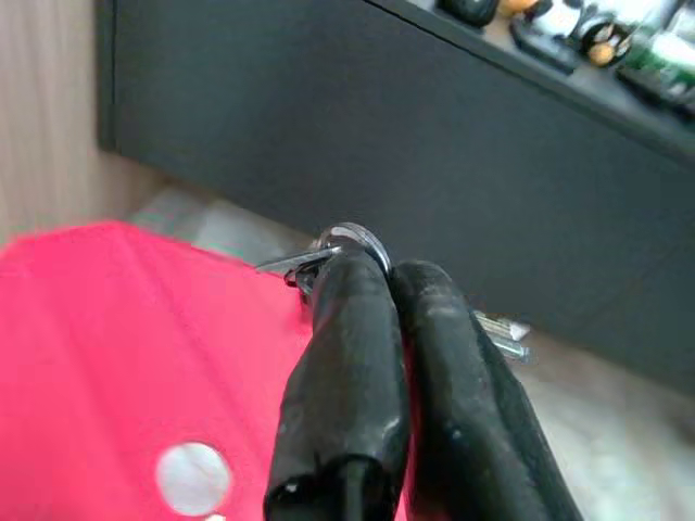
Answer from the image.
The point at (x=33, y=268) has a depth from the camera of 216 millimeters.
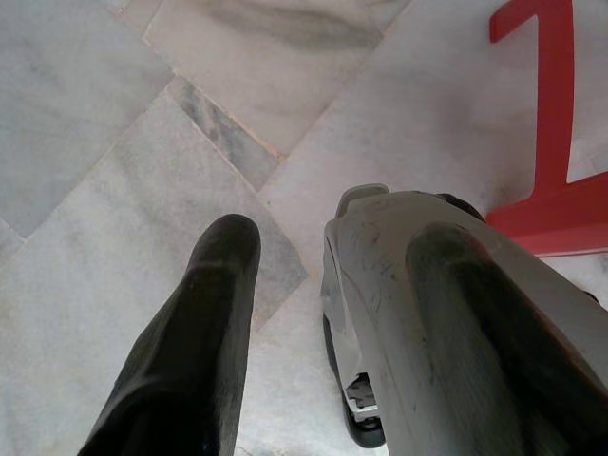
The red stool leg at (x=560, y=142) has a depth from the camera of 397 millimeters.
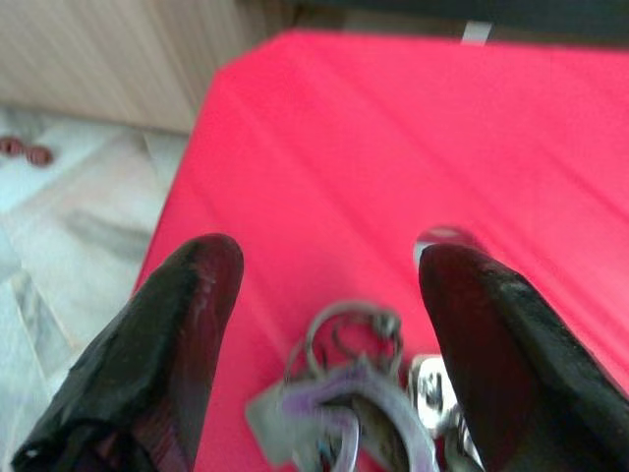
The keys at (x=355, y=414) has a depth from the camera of 121 millimeters.
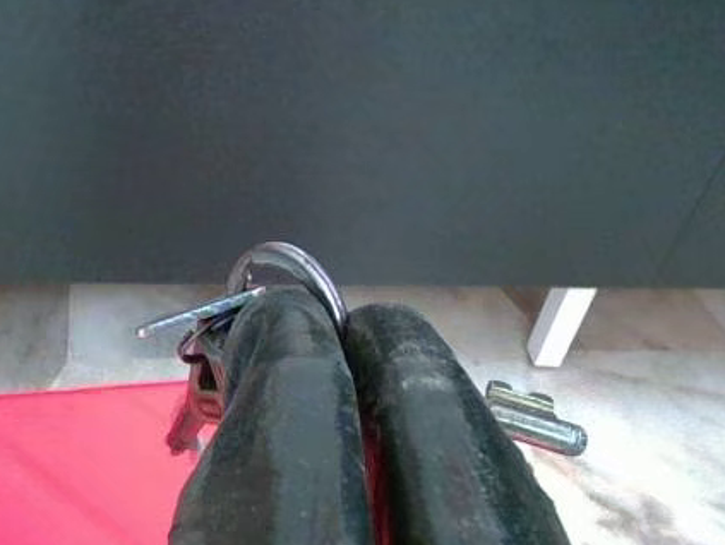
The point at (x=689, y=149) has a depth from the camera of 669 millimeters.
